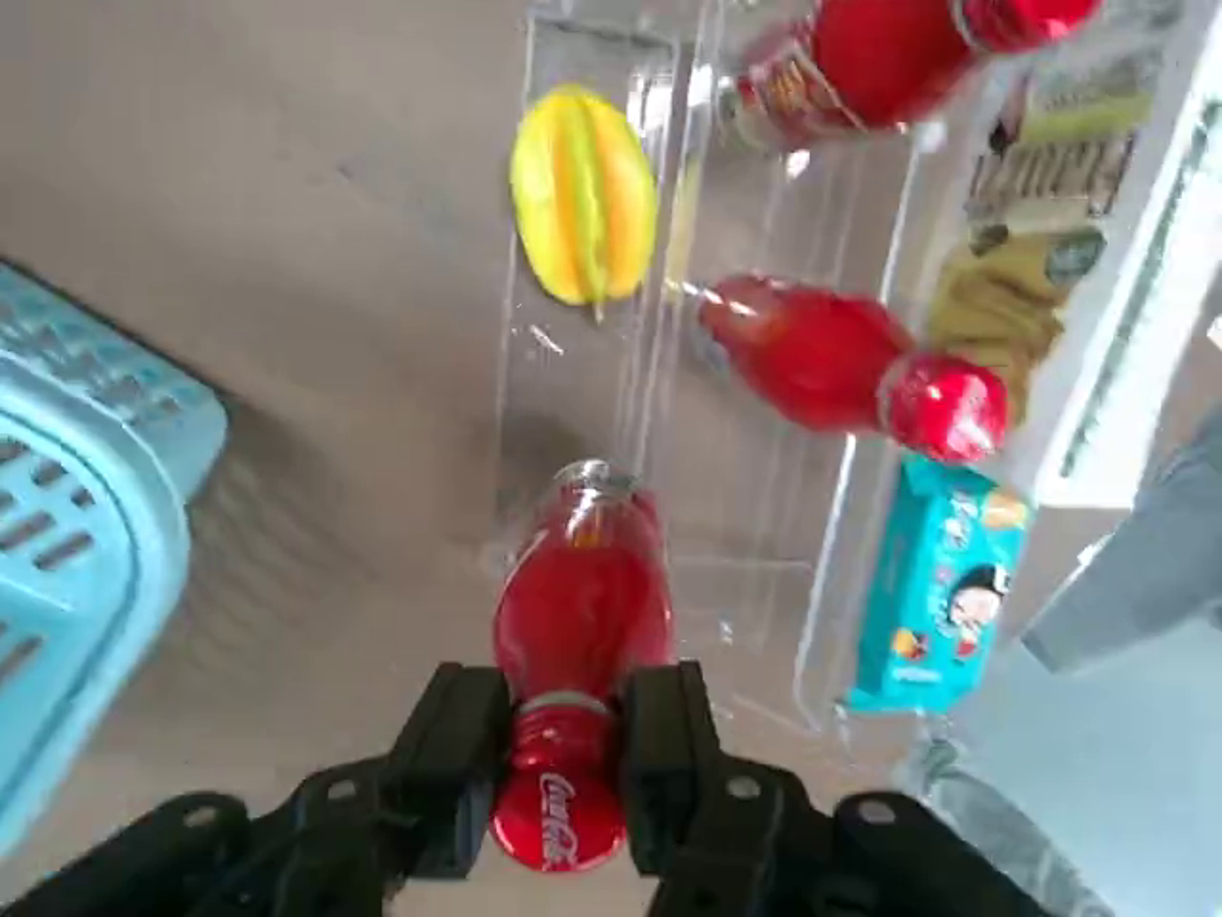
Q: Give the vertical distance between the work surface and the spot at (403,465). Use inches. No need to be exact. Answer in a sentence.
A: Measured up from the work surface, the spot at (403,465) is at 0 inches.
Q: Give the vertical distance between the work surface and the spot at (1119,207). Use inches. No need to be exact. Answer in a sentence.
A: Relative to the work surface, the height of the spot at (1119,207) is 9 inches.
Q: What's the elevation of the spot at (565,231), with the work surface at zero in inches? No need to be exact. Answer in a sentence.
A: The spot at (565,231) is 2 inches above the work surface.
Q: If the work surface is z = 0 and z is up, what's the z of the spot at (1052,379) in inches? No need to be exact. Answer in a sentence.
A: The spot at (1052,379) is 9 inches above the work surface.
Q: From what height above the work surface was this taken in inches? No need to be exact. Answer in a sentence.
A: The camera is 17 inches above the work surface.
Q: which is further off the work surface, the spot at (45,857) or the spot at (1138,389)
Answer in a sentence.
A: The one that's higher is the spot at (1138,389).
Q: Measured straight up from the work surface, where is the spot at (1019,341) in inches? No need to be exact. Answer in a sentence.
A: Measured up from the work surface, the spot at (1019,341) is at 9 inches.
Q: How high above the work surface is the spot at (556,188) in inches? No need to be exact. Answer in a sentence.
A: The spot at (556,188) is 2 inches above the work surface.
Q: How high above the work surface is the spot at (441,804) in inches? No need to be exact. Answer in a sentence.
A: The spot at (441,804) is 14 inches above the work surface.
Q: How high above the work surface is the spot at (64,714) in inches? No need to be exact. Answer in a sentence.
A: Relative to the work surface, the height of the spot at (64,714) is 7 inches.
